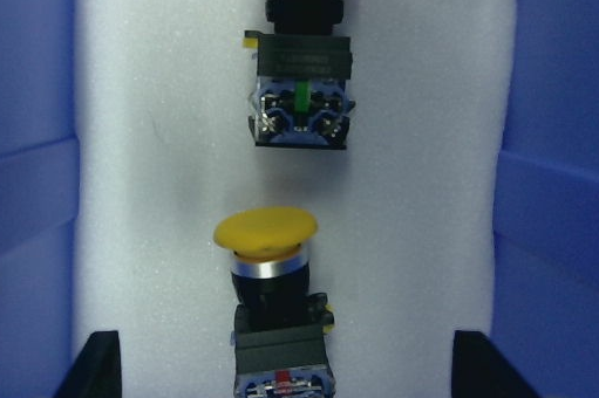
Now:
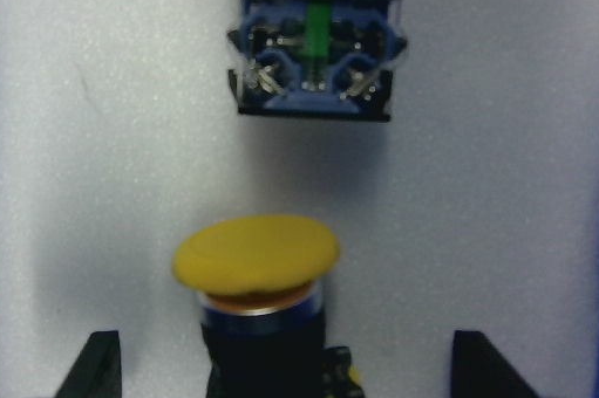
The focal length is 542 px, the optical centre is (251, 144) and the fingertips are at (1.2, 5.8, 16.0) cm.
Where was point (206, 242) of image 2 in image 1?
[234, 222]
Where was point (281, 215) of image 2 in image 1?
[281, 207]
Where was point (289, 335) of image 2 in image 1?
[287, 278]
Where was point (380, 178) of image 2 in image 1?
[346, 183]
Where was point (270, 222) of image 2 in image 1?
[273, 211]
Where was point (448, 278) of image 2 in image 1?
[391, 247]
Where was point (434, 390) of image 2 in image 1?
[384, 323]
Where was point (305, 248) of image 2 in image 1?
[295, 227]
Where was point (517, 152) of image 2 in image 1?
[435, 166]
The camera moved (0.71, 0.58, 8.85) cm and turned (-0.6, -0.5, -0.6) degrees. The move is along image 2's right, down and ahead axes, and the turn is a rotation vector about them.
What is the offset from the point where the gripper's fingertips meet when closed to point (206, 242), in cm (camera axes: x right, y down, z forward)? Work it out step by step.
In image 1: (234, 222)
Lens distortion: small
Without the rotation = (234, 222) rotated by (0.6, 0.5, 0.6) degrees = (238, 216)
Parallax in x = 238 - 206 = 32 px
Pixels from centre = 238 - 251 = -13 px
Depth = (focal length × move right - pixels from centre × move ahead) / parallax = (542 × 0.71 - (-13) × 8.85) / 32 = (384.82 - (-115.05)) / 32 = 499.87 / 32 = 15.6 cm
Right of the camera = (x - centre x) × depth / focal length = (206 - 251) × 15.6 / 542 = -1.3 cm
Down from the camera = (y - centre y) × depth / focal length = (242 - 144) × 15.6 / 542 = 2.8 cm
Offset = (right, down, depth) - fingertips = (-1.3, 2.8, 15.6) - (1.2, 5.8, 16.0) = (-2.5, -3.0, -0.4) cm
Between the fingers? no
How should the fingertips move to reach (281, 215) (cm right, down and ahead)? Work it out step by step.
In image 1: (281, 207)
Lens distortion: small
Without the rotation = (281, 207) rotated by (0.6, 0.5, 0.6) degrees = (285, 202)
Parallax in y = 202 - 215 = -13 px
Pixels from centre = 202 - 144 = 58 px
Depth = (focal length × move down - pixels from centre × move ahead) / parallax = (542 × 0.58 - 58 × 8.85) / (-13) = (314.36 - 513.3) / (-13) = -198.94 / (-13) = 15.3 cm
Right of the camera = (x - centre x) × depth / focal length = (281 - 251) × 15.3 / 542 = 0.8 cm
Down from the camera = (y - centre y) × depth / focal length = (215 - 144) × 15.3 / 542 = 2.0 cm
Offset = (right, down, depth) - fingertips = (0.8, 2.0, 15.3) - (1.2, 5.8, 16.0) = (-0.4, -3.8, -0.7) cm
Between the fingers? no
